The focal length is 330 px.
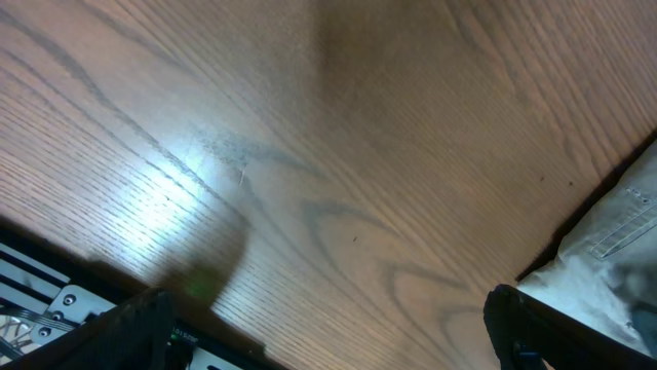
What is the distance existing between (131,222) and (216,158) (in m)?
0.10

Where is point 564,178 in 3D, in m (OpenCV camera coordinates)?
(0.259, -0.008, 0.366)

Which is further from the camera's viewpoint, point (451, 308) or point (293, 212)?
point (451, 308)

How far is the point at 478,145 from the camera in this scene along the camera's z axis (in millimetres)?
339

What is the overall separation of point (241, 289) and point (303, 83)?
0.21 m

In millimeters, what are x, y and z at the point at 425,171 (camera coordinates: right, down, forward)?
(96, -15, 338)

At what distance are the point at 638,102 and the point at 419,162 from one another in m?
0.25

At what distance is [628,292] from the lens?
373 millimetres

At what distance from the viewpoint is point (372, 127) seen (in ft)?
1.04

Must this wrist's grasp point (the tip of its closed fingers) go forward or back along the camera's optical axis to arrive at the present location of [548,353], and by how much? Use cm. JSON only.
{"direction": "back", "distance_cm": 2.5}

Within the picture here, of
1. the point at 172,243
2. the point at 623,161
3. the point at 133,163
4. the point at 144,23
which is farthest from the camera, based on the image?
the point at 623,161

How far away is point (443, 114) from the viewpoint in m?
0.32

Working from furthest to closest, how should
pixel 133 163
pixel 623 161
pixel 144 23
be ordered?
pixel 623 161 → pixel 133 163 → pixel 144 23

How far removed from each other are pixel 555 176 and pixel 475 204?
97 mm

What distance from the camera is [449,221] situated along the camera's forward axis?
1.174 feet

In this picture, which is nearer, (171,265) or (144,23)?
(144,23)

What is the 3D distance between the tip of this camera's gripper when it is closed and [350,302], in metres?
0.29

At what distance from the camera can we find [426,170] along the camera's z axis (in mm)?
338

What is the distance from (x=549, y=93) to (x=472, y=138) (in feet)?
0.30

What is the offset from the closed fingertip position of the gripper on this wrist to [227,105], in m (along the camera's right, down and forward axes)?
(-0.090, -0.104, 0.197)

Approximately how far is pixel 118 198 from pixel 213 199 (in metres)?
0.08

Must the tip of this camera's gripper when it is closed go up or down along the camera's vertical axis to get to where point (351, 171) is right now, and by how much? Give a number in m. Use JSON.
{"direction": "up", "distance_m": 0.048}

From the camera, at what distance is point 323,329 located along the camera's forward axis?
14.61 inches

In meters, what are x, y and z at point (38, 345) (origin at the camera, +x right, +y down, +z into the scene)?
(-0.238, 0.130, 0.269)

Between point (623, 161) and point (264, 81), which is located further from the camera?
point (623, 161)

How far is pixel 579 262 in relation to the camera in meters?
0.37

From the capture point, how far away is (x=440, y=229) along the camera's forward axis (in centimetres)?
35.9
